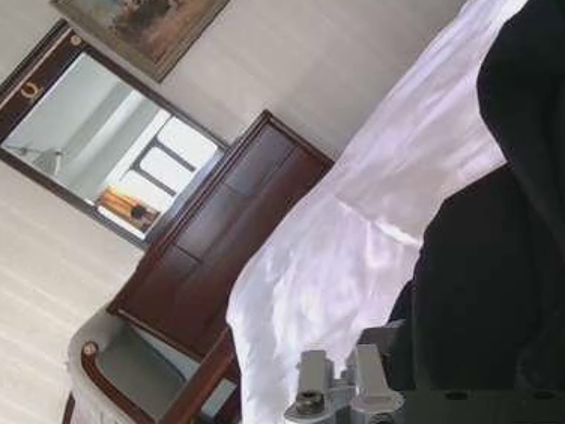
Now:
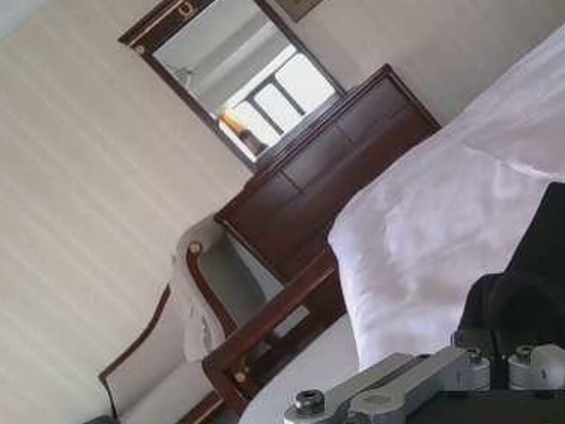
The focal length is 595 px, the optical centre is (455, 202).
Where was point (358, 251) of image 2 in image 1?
[247, 339]
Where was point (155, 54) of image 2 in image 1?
[4, 145]
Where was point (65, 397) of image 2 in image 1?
out of view
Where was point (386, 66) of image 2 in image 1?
[266, 112]
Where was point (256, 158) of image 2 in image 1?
[145, 234]
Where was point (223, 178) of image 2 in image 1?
[111, 263]
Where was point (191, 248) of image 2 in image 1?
[86, 350]
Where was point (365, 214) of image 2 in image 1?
[255, 288]
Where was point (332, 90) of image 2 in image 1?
[215, 147]
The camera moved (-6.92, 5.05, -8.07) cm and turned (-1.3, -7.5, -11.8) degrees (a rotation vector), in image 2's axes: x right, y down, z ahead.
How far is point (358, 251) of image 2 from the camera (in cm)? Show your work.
Same point in image 1: (247, 339)
Lens distortion: small
Without the rotation = (247, 339) rotated by (1.3, 7.5, 11.8) degrees = (310, 284)
Parallax in x = 310 - 358 = -48 px
Pixels from centre = 310 - 455 = -145 px
Depth = (focal length * move right - pixels from centre * move ahead) / parallax = (595 * (-6.92) - (-145) * (-8.07)) / (-48) = (-4117.4 - 1170.15) / (-48) = -5287.55 / (-48) = 110.2 cm
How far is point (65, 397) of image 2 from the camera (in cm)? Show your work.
Same point in image 1: out of view, so can't triangulate
Depth by eye: about 323.6 cm
